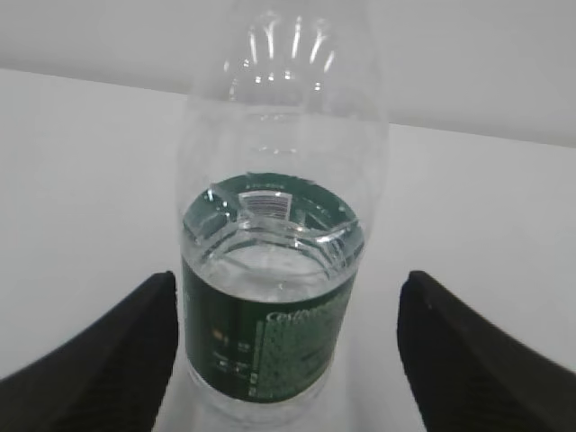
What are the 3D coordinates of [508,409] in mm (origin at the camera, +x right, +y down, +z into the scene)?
(33, 31, 67)

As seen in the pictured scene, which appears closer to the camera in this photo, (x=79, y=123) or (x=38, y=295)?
(x=38, y=295)

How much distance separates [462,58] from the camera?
0.36 m

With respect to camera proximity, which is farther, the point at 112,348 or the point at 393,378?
the point at 393,378

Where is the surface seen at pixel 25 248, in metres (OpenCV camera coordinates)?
(-0.134, 0.025, 0.226)

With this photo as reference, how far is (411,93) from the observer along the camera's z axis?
381 mm

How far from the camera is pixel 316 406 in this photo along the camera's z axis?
17.9cm

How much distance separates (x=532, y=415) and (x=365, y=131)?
0.31m

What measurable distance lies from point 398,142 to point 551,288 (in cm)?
15.2

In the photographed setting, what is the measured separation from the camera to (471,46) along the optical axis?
0.35m

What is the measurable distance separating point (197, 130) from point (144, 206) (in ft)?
0.31

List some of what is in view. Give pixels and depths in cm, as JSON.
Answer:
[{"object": "bottle", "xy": [270, 315], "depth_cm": 12.3}]

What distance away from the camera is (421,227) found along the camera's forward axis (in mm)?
271

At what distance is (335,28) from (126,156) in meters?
0.19

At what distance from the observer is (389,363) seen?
0.20m

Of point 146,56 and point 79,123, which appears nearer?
point 79,123

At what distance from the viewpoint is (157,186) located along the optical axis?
276 millimetres

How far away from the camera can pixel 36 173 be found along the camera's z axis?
27.2 cm
